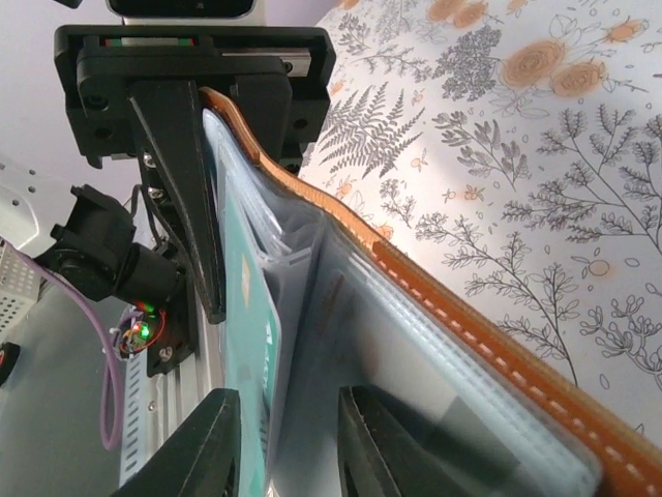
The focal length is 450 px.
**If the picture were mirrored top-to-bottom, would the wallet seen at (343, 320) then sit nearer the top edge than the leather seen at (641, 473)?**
no

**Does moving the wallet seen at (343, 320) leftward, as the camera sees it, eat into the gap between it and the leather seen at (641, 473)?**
no

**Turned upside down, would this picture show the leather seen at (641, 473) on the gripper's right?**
no

